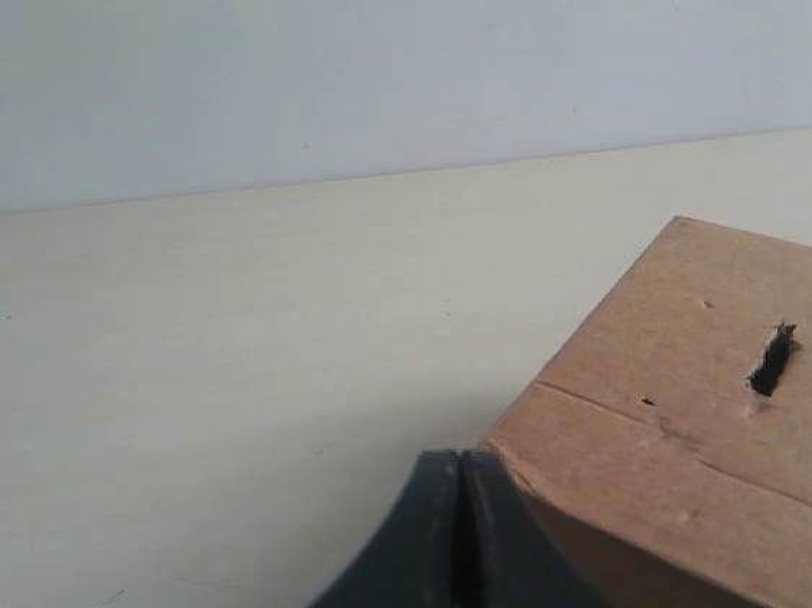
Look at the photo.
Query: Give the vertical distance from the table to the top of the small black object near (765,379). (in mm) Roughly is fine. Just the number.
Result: 113
